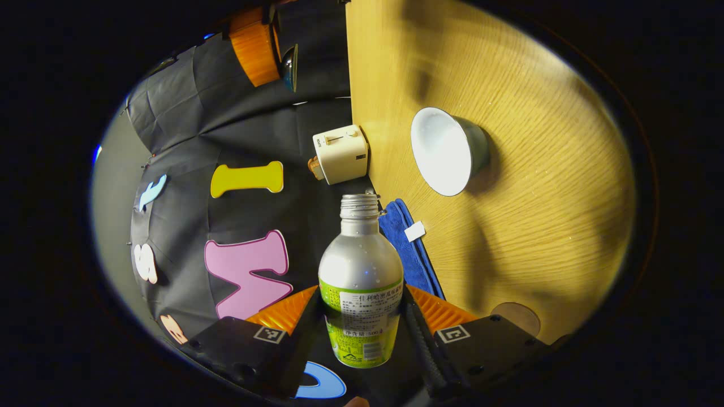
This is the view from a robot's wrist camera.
> Would you say pixel (x=310, y=75) or pixel (x=483, y=124) is farther from the camera?
pixel (x=310, y=75)
> Measure the straight-line distance from pixel (x=308, y=91) to pixel (x=516, y=262). [inches]
41.5 in
> how far between pixel (x=275, y=179) and pixel (x=483, y=124)
[inches]
27.9 in
> Please estimate how far pixel (x=306, y=127) lies from pixel (x=461, y=263). [inches]
35.2 in
> Which one is closer up, pixel (x=308, y=91) or pixel (x=461, y=263)?
pixel (x=461, y=263)
> What is the distance between the camera and pixel (x=516, y=262)? [inches]
4.6 in
